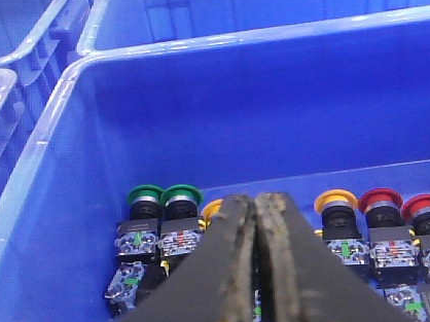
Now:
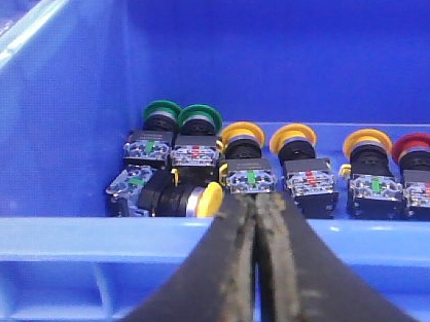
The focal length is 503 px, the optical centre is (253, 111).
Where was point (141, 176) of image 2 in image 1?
[134, 274]
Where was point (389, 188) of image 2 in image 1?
[357, 251]
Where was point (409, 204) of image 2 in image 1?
[376, 265]
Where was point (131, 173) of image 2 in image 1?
[124, 272]
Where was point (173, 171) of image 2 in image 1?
[162, 263]
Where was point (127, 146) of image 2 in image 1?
[117, 242]
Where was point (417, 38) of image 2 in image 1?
[368, 96]
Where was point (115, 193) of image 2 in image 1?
[113, 297]
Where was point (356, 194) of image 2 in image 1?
hidden
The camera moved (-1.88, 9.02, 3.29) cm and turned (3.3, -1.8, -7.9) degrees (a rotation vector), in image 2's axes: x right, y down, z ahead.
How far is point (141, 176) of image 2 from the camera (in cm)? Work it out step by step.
In image 1: (134, 274)
Lens distortion: small
With the camera's turn undone = (134, 274) rotated by (-3.3, 1.8, 7.9) degrees = (125, 288)
Parallax in y = 288 - 176 = 112 px
Pixels from centre = 288 - 111 = 177 px
Depth = (focal length * move down - pixels from centre * move ahead) / parallax = (503 * 9.02 - 177 * 3.29) / 112 = (4537.06 - 582.33) / 112 = 3954.73 / 112 = 35.3 cm
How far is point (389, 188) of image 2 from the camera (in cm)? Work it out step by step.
In image 1: (357, 251)
Lens distortion: small
With the camera's turn undone = (357, 251) rotated by (-3.3, 1.8, 7.9) degrees = (353, 298)
Parallax in y = 298 - 188 = 110 px
Pixels from centre = 298 - 111 = 187 px
Depth = (focal length * move down - pixels from centre * move ahead) / parallax = (503 * 9.02 - 187 * 3.29) / 110 = (4537.06 - 615.23) / 110 = 3921.83 / 110 = 35.7 cm
